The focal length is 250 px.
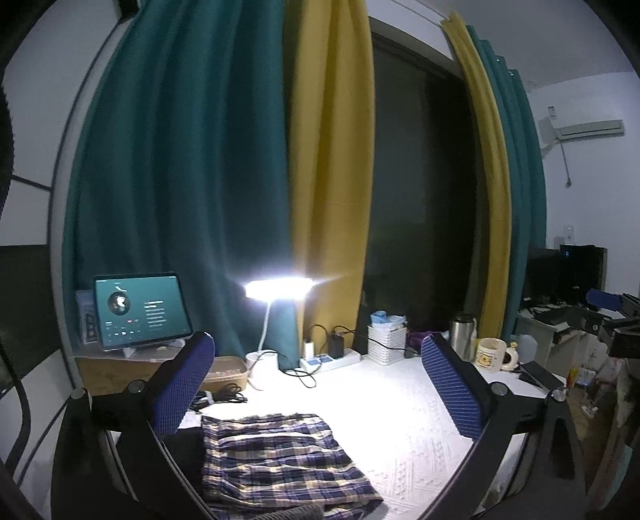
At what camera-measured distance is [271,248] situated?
553 millimetres

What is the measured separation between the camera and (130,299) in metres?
0.427

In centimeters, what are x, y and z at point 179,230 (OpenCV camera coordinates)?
(-33.5, -7.9, 52.2)

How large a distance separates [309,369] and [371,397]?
0.204m

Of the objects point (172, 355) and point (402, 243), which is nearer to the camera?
point (172, 355)

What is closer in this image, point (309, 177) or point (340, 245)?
point (309, 177)

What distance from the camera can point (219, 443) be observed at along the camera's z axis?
0.293m

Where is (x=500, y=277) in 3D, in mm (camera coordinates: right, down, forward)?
(762, 60, 817)

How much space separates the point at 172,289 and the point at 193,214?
0.187m

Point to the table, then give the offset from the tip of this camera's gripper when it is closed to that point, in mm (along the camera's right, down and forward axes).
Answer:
(400, 404), offset (198, 306, 364)

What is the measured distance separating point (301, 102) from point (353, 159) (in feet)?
0.724

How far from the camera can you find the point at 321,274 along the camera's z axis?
699 millimetres

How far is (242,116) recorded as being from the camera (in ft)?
1.655

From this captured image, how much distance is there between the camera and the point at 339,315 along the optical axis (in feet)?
2.436

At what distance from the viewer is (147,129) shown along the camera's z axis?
449mm

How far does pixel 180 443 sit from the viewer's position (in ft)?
0.964

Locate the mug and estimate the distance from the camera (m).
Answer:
(494, 353), 0.536 m

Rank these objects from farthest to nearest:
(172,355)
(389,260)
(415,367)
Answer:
(389,260)
(415,367)
(172,355)

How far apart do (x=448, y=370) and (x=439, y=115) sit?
4.190ft
